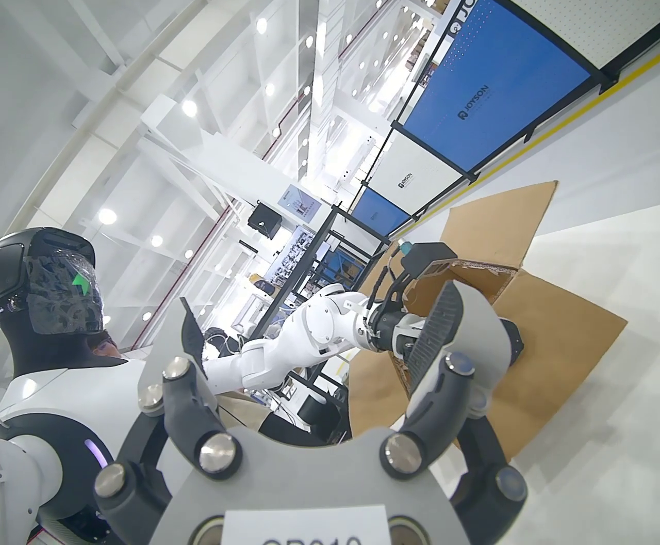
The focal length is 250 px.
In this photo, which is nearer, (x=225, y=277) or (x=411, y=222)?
(x=411, y=222)

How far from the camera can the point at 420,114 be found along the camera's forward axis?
262.1 centimetres

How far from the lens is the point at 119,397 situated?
37.7 cm

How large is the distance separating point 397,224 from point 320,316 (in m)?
4.37

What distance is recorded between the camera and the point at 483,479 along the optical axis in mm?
66

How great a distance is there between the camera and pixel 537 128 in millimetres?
2101

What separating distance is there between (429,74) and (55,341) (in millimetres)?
3338

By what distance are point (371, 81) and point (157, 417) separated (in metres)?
7.09

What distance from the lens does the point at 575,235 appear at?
0.44 m

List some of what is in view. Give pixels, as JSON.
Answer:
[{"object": "box", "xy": [556, 321]}]

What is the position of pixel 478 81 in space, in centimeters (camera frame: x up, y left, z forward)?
(165.2, -132.1, 199.9)

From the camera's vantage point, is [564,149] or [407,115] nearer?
[564,149]

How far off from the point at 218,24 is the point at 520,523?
4750mm

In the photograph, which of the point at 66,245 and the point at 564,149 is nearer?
the point at 66,245

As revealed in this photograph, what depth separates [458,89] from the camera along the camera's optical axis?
215.3 cm

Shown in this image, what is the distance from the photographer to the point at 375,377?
51.9 cm

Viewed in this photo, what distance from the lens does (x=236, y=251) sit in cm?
612.7

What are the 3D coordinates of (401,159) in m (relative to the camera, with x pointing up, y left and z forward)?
(1.520, -1.036, 3.303)
